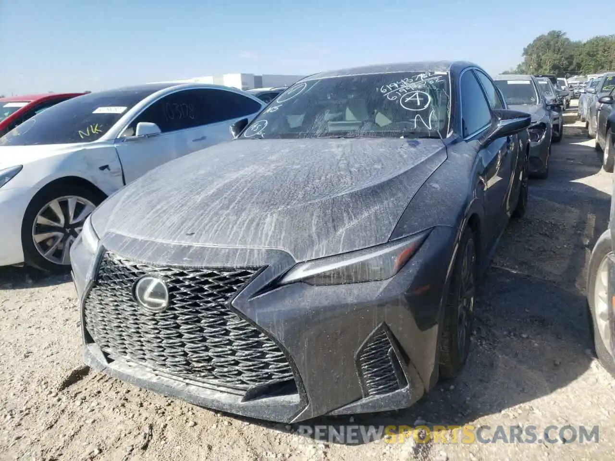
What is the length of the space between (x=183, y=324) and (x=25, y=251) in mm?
2731

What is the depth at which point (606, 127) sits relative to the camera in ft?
23.1

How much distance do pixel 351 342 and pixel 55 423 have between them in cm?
155

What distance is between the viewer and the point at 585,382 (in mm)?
2336

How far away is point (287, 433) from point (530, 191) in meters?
5.32

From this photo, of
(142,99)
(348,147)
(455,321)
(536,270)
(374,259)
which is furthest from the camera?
(142,99)

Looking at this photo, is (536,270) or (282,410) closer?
(282,410)

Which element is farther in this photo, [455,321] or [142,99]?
[142,99]

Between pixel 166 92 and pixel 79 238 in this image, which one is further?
pixel 166 92

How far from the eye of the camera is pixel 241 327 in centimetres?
175

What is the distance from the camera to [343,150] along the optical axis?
2662mm

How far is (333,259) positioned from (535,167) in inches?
231

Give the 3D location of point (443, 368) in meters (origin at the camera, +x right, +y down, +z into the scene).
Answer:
(0.63, 0.63, 2.19)

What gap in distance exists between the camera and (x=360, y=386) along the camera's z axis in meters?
1.79

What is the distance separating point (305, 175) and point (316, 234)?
563 millimetres

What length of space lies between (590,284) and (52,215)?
159 inches

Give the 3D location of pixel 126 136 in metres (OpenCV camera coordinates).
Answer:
(-1.75, -0.91, 4.59)

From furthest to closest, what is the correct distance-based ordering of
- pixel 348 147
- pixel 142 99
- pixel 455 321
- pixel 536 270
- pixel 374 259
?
1. pixel 142 99
2. pixel 536 270
3. pixel 348 147
4. pixel 455 321
5. pixel 374 259

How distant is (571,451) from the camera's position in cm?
191

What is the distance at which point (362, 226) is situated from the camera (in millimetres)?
1838

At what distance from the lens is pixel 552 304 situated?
313 cm

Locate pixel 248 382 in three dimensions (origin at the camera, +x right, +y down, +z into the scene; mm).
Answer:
(-229, 594, 1847)

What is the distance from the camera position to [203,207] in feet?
6.84
